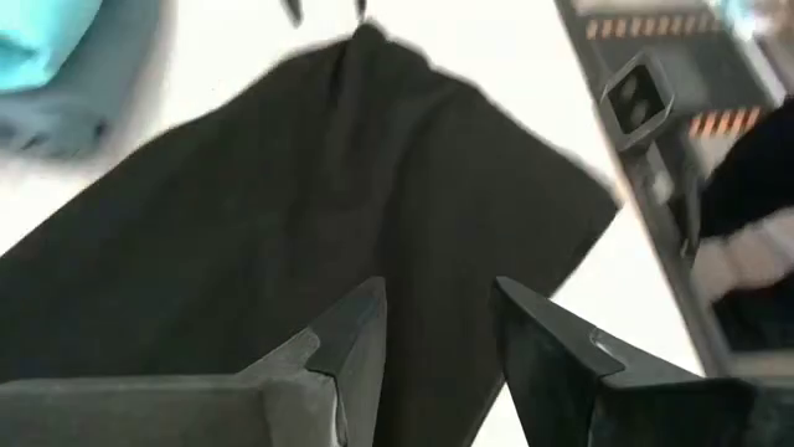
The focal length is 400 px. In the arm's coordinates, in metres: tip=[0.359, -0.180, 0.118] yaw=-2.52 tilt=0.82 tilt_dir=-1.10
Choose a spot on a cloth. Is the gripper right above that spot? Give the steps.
Cloth: pixel (56, 117)
Where the gripper would land: (388, 357)
Offset right in the picture ~ -0.178 m
Offset up in the picture ~ 0.112 m
Picture right, in the arm's axes = (cos(yaw), sin(yaw)) = (cos(-2.52), sin(-2.52)) = (-0.813, -0.582)
Picture up, in the arm's axes = (-sin(yaw), cos(yaw)) = (0.582, -0.813)
Move = offset right * picture right + offset up * picture up = -0.178 * (-0.813, -0.582) + 0.112 * (0.582, -0.813) = (0.210, 0.013) m
Target = tip + move = (0.359, -0.180) + (0.210, 0.013) = (0.569, -0.167) m
Distance to move = sqrt(0.210**2 + 0.013**2) = 0.210 m
Lined up (within 0.02 m)? 0.210 >= 0.02, so no
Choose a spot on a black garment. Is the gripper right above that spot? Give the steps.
Black garment: pixel (360, 174)
Where the gripper would land: (388, 357)
Offset right in the picture ~ -0.018 m
Offset up in the picture ~ 0.102 m
Picture right, in the arm's axes = (cos(yaw), sin(yaw)) = (cos(-2.52), sin(-2.52)) = (-0.813, -0.582)
Picture up, in the arm's axes = (-sin(yaw), cos(yaw)) = (0.582, -0.813)
Move = offset right * picture right + offset up * picture up = -0.018 * (-0.813, -0.582) + 0.102 * (0.582, -0.813) = (0.074, -0.072) m
Target = tip + move = (0.359, -0.180) + (0.074, -0.072) = (0.433, -0.252) m
Distance to move = sqrt(0.074**2 + (-0.072)**2) = 0.103 m
Lined up (within 0.02 m)? 0.103 >= 0.02, so no
